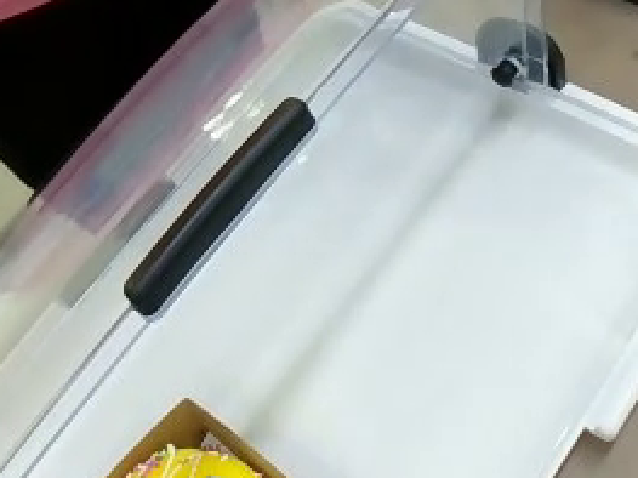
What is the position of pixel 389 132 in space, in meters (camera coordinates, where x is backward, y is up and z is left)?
(-0.538, 0.066, -0.043)

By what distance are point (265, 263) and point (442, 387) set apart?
12.9cm

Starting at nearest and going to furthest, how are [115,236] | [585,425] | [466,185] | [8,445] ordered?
[8,445] < [115,236] < [585,425] < [466,185]

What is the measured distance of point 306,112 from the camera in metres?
0.315

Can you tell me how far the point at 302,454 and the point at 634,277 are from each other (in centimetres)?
20.3

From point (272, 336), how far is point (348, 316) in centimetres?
4.3

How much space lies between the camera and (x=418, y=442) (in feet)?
1.441

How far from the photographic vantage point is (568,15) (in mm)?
565

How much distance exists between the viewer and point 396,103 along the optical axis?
0.549 m

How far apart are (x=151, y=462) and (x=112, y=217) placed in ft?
0.535

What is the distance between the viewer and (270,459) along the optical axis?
0.449 metres

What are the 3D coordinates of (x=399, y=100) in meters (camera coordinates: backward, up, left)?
(-0.550, 0.088, -0.050)

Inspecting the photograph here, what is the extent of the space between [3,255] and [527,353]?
10.52 inches

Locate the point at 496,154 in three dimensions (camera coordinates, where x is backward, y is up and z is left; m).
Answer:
(-0.515, 0.051, -0.105)

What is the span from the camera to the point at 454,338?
0.464 m

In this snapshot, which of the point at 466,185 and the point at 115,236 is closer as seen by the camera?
the point at 115,236

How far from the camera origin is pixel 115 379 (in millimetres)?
494

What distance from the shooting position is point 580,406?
0.430 metres

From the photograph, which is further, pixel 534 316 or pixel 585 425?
pixel 534 316

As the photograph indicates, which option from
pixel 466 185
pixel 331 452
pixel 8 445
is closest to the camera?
pixel 8 445

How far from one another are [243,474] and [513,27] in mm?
275

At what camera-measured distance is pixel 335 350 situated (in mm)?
475

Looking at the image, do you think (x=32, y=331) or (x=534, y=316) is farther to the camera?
(x=534, y=316)
